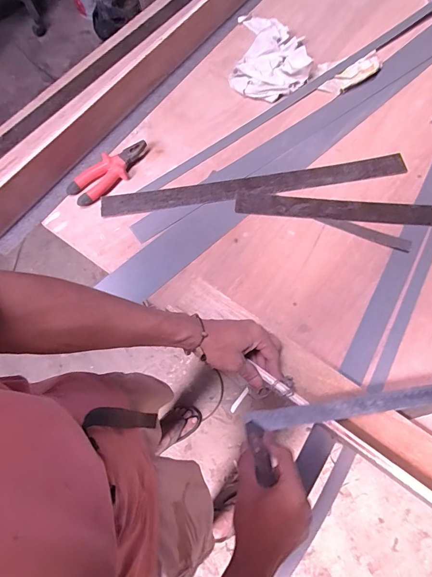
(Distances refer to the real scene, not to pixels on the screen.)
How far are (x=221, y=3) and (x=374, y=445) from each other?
96.9 centimetres

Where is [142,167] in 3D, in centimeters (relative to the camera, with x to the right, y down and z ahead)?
(-14.8, -24.3, 70.2)

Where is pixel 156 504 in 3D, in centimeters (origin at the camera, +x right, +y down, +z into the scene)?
(-9.2, 33.4, 54.4)

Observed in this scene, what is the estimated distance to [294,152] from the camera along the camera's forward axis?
2.330 feet

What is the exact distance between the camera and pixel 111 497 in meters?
0.402

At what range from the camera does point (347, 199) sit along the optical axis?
0.668 meters

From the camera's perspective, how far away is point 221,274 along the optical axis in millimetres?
614

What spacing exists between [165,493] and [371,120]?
0.828 m

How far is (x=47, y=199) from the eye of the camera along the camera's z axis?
67.6 centimetres

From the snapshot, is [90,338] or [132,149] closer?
[90,338]

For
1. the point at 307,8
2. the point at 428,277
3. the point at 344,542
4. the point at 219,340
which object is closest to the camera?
the point at 219,340

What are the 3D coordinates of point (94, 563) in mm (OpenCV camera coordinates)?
(-116, 262, 334)

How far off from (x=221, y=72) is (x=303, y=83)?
189 millimetres

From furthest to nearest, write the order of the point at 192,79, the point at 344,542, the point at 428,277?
the point at 344,542 > the point at 192,79 > the point at 428,277

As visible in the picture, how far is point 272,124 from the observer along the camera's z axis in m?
0.746

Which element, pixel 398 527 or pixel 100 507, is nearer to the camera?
pixel 100 507

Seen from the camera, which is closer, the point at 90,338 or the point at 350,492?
the point at 90,338

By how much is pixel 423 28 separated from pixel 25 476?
116.0cm

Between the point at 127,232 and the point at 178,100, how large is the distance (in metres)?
0.336

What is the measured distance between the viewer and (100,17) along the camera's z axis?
6.706ft

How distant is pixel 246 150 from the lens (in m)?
0.724

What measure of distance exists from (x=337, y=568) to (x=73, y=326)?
130.7cm

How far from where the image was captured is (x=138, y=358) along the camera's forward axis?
1392mm
